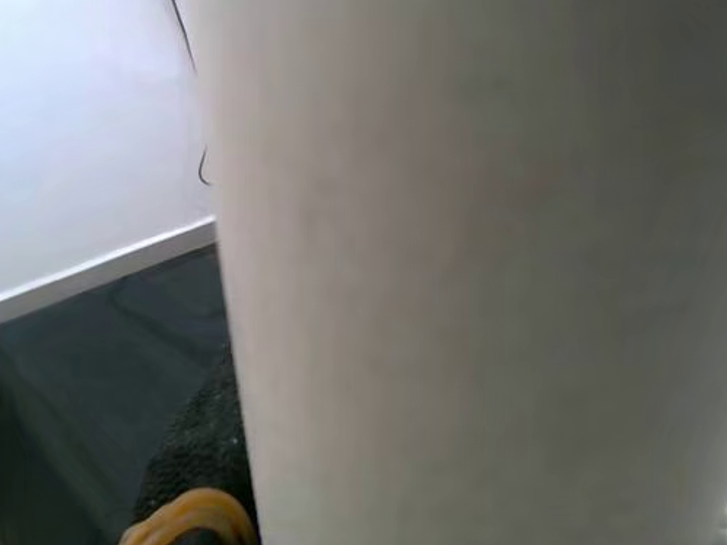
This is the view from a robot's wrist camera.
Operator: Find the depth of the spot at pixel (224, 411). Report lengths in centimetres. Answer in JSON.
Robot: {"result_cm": 7.3}
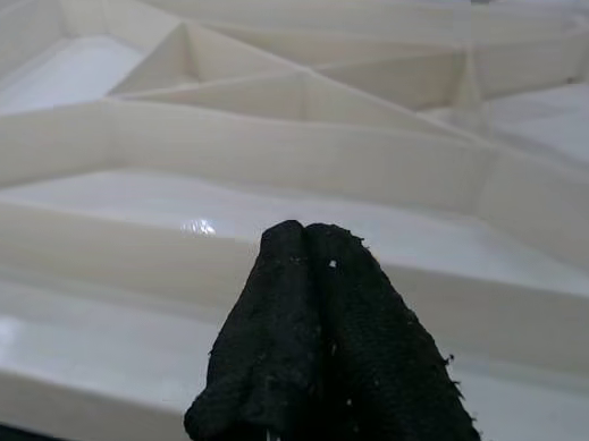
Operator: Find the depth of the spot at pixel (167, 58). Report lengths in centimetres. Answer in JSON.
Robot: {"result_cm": 27.2}
